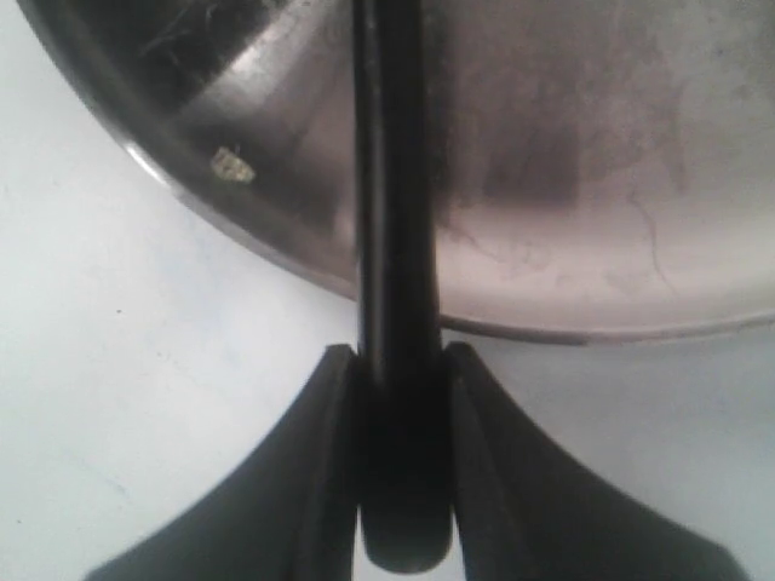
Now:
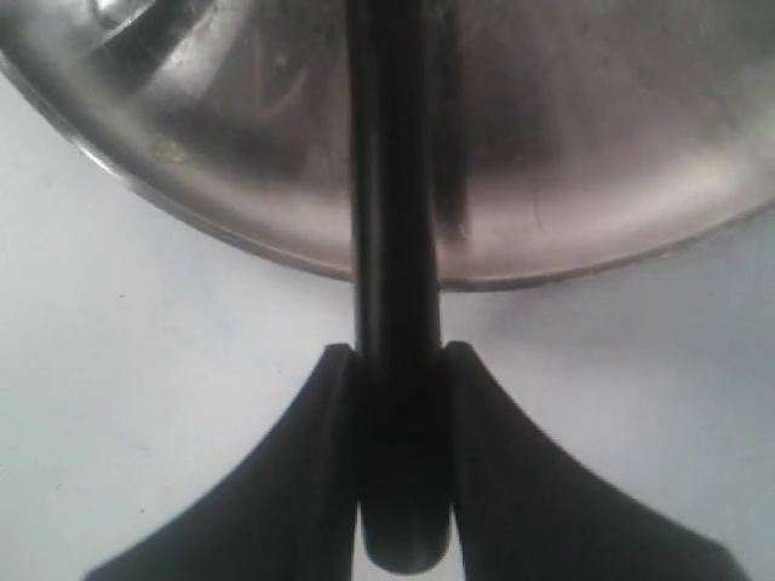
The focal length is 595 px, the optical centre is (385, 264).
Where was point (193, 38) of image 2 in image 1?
moved
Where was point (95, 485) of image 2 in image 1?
[65, 517]
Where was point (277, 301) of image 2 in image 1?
[296, 321]
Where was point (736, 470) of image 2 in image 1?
out of view
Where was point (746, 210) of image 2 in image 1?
out of view
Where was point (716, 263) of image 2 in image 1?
out of view
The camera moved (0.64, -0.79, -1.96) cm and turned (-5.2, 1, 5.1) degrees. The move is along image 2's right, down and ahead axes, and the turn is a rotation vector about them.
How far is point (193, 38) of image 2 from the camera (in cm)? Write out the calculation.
Match in image 1: it moved, so can't triangulate
Depth by eye ≈ 14.7 cm
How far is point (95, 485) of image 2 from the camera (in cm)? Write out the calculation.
Match in image 1: (65, 517)
Lens distortion: small
Corrected for the turn = (65, 517) rotated by (5.2, -1, -5.1) degrees = (84, 484)
Parallax in x = 84 - 95 = -11 px
Pixels from centre = 84 - 385 = -301 px
Depth = (focal length · move right - pixels from centre · move ahead) / parallax = (595 · 0.64 - (-301) · (-1.96)) / (-11) = (380.8 - 589.96) / (-11) = -209.16 / (-11) = 19.0 cm
